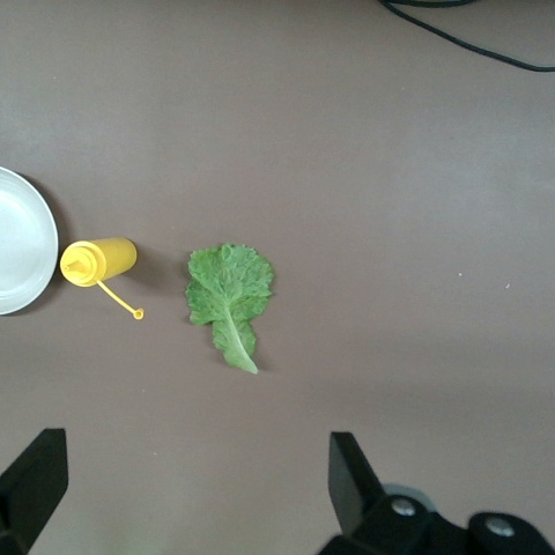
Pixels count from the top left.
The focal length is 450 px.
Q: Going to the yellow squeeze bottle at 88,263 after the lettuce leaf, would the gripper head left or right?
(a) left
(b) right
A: (a)
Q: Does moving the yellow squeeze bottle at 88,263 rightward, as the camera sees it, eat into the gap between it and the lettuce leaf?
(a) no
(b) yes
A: (b)
